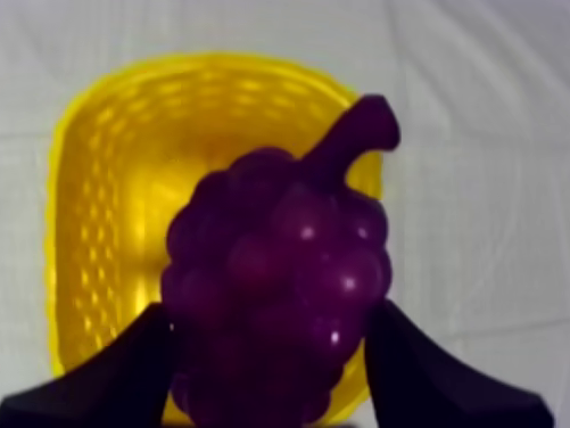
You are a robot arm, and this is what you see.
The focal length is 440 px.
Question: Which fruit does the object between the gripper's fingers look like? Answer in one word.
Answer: Grapes

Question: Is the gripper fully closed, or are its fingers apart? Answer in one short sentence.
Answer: The gripper's fingers are apart, with an object between them.

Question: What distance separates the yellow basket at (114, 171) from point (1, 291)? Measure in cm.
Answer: 15.1

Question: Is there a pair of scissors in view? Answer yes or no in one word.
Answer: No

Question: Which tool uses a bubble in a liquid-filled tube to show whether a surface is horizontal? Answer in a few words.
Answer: A spirit level

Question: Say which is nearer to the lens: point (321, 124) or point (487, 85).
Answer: point (321, 124)

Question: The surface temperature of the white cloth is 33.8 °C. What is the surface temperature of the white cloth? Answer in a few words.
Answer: 33.8 °C

